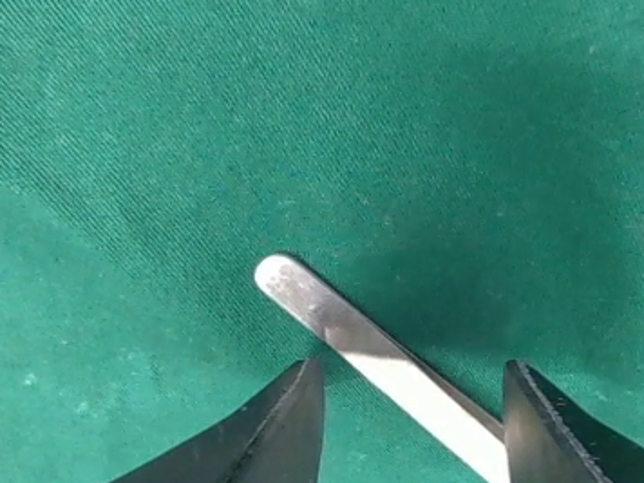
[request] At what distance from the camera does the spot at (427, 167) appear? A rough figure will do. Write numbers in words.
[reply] Thirteen centimetres
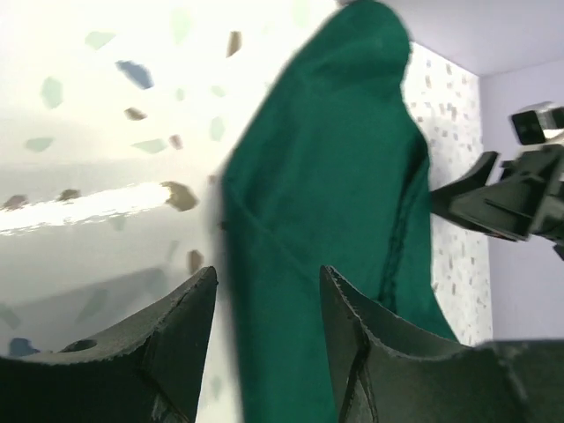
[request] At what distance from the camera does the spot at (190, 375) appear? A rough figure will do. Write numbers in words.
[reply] Ten centimetres
